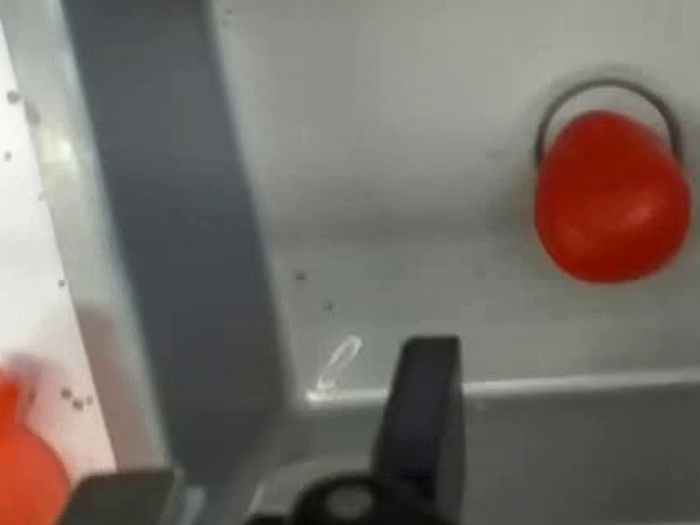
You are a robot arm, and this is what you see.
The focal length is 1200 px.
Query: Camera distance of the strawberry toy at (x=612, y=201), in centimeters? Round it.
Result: Maybe 29 cm.
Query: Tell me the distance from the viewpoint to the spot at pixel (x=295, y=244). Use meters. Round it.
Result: Roughly 0.37 m.
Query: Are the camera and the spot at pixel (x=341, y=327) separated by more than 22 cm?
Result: Yes
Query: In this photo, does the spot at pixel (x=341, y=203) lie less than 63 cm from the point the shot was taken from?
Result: Yes
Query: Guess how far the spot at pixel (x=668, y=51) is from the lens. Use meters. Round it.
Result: Close to 0.32 m.
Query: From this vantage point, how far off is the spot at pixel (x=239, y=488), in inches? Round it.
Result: Estimated at 14 in.
